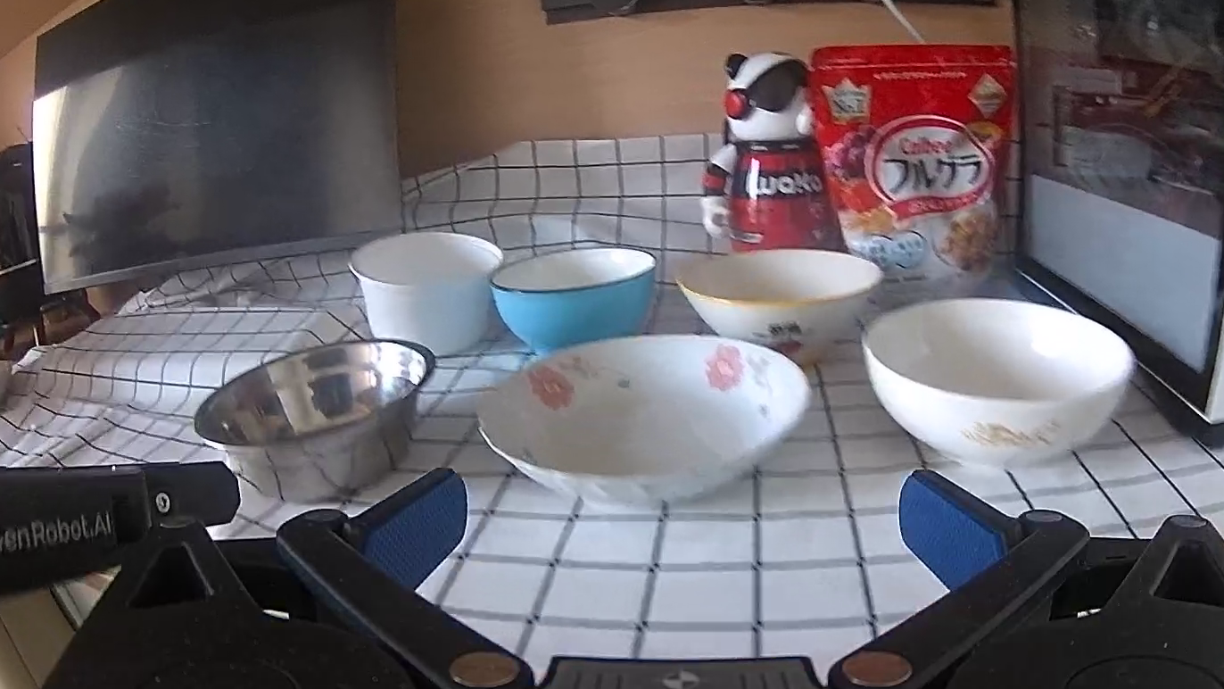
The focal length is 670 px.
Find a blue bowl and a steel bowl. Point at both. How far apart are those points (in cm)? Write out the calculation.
Blue bowl: at (559, 300), depth ~ 49.5 cm
Steel bowl: at (286, 417), depth ~ 41.5 cm
Gap across the image ~ 20.9 cm
Depth gap = 49.5 - 41.5 = 8.0 cm
Total distance = sqrt(gap across the image**2 + depth gap**2) = sqrt(20.9**2 + 8.0**2) = 22.4 cm
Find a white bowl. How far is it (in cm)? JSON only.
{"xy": [990, 381], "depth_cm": 40.5}
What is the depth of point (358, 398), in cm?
43.8
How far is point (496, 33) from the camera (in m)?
0.705
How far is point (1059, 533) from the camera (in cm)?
7.9
